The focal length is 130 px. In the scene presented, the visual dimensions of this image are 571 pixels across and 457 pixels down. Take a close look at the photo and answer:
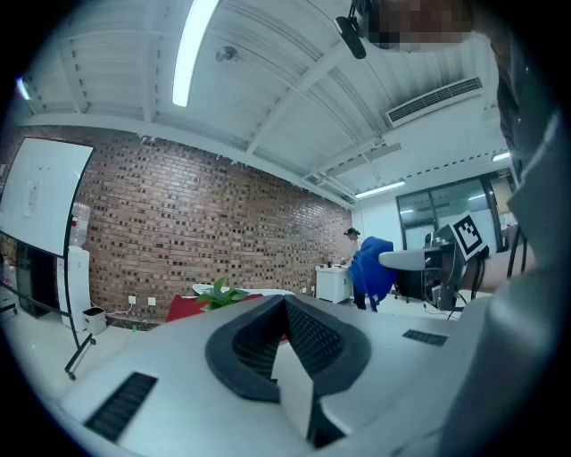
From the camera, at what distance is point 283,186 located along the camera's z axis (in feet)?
9.643

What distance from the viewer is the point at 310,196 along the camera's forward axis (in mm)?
3472

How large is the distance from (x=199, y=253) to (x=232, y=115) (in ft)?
7.635

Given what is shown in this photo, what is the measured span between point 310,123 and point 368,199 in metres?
3.499

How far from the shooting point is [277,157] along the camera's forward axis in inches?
116.93

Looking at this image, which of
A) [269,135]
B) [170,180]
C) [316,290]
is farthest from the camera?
[316,290]

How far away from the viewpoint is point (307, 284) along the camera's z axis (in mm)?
2908

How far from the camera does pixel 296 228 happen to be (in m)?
2.963

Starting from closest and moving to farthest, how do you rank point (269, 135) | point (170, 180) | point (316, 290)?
point (170, 180) < point (269, 135) < point (316, 290)

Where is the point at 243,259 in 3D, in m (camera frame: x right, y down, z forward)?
(-0.716, 0.533, 2.116)

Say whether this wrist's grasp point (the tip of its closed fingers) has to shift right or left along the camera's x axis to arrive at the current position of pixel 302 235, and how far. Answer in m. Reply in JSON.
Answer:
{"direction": "right", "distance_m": 0.327}

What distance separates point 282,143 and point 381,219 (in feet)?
12.583

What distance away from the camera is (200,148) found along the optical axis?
1934mm

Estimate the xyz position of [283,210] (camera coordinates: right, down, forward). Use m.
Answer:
(-0.081, -0.346, 2.818)

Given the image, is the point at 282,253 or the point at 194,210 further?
the point at 282,253

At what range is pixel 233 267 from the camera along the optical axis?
1.992m

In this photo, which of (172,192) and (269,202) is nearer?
(172,192)

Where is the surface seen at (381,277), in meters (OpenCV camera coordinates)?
(0.179, 0.096, 0.219)

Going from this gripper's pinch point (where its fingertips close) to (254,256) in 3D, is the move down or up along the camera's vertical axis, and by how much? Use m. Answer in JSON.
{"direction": "down", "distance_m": 0.460}

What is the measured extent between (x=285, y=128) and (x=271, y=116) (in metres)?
0.469

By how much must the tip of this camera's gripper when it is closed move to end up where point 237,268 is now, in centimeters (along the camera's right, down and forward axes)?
(-79.2, 60.9, 192.5)

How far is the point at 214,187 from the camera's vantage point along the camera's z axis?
2019mm

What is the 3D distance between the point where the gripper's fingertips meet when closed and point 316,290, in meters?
3.340

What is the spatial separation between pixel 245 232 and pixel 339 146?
8.613 ft

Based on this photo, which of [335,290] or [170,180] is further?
[335,290]

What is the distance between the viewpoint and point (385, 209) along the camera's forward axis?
3.929 meters

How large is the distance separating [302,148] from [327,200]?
175.9 centimetres
